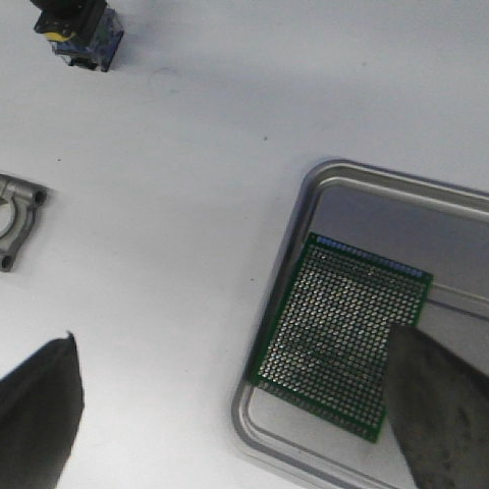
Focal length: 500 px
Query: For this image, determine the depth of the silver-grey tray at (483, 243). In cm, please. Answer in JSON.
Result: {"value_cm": 23.6}
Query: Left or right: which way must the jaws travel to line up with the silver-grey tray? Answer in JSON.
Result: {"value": "right"}
